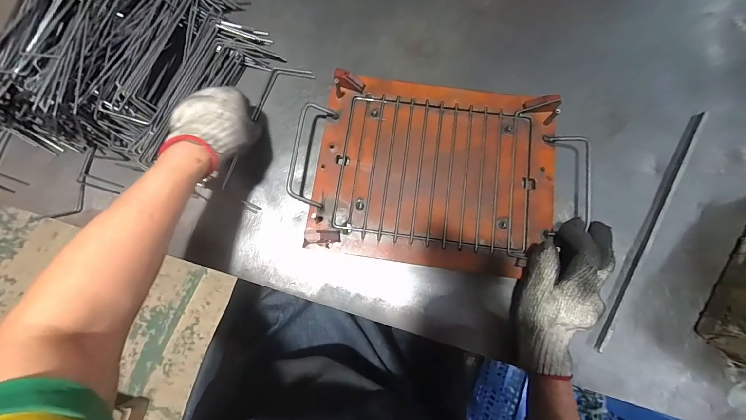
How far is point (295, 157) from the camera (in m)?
0.414
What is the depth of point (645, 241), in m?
0.418
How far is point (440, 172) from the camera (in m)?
0.420
